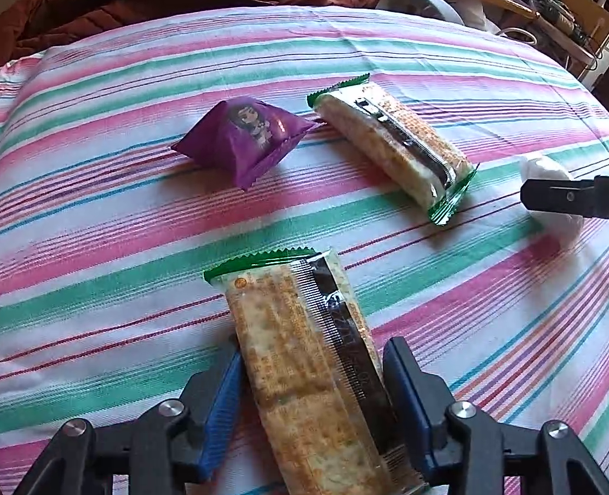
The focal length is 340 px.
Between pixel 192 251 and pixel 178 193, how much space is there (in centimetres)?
3.5

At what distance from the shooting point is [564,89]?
0.38 metres

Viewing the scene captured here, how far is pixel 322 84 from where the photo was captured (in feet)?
0.76

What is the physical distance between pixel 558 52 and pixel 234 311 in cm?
207.7

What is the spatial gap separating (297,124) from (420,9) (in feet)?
1.95

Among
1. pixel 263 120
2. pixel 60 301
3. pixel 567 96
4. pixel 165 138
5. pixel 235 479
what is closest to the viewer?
pixel 235 479

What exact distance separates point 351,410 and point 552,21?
184.7 cm

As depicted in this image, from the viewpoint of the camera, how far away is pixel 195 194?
0.16m

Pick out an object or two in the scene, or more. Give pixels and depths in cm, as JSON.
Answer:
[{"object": "striped cloth", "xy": [104, 212], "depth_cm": 14.6}, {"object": "purple packet", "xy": [249, 139], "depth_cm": 14.8}]

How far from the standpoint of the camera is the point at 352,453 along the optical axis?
0.09 metres

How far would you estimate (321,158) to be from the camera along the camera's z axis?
187mm

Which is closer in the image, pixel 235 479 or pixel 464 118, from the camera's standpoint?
pixel 235 479

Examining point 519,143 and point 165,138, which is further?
point 519,143

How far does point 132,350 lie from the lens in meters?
0.12

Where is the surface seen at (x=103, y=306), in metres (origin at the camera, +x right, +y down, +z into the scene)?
(-0.085, 0.024, 0.123)

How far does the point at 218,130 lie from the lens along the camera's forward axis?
0.15 meters

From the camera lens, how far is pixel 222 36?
253 millimetres

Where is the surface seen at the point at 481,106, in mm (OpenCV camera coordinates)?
(163, -133, 263)
